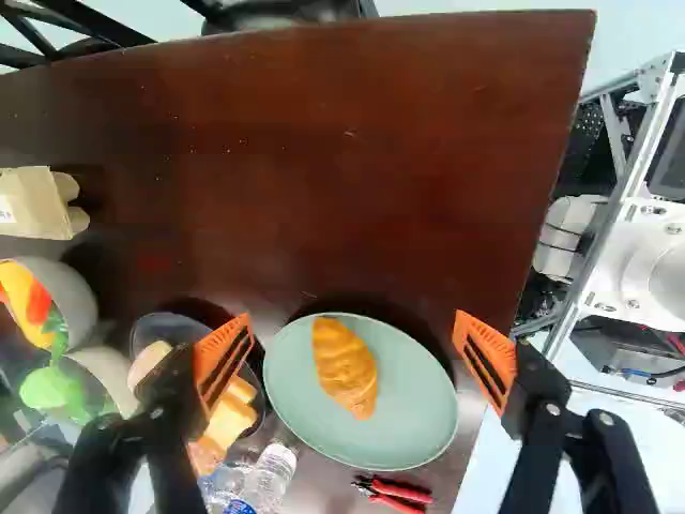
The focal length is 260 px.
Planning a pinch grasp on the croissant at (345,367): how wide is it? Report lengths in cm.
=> about 6.7 centimetres
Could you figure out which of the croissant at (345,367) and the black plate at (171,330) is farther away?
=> the black plate
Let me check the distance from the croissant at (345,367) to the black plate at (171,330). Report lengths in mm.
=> about 287 millimetres
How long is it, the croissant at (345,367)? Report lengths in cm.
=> about 9.6 centimetres
